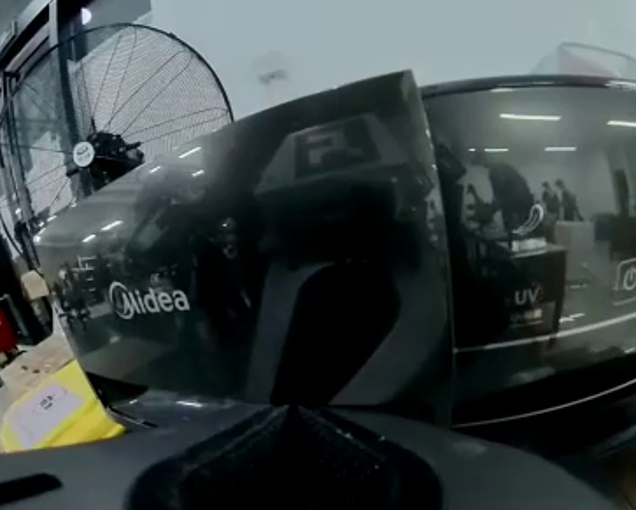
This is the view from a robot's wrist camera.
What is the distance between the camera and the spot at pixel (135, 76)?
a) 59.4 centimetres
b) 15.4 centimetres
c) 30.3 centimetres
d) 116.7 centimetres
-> a) 59.4 centimetres
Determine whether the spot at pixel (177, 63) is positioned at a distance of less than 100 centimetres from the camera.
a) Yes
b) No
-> a) Yes
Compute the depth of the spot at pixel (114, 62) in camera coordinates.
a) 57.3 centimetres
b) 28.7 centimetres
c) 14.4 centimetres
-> a) 57.3 centimetres
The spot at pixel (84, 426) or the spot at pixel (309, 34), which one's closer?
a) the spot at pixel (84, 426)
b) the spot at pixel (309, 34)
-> a) the spot at pixel (84, 426)
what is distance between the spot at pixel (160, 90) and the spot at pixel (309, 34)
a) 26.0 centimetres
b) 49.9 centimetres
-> b) 49.9 centimetres
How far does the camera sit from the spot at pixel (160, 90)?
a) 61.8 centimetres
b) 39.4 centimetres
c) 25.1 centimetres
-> a) 61.8 centimetres
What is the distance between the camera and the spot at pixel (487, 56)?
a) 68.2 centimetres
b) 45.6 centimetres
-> a) 68.2 centimetres
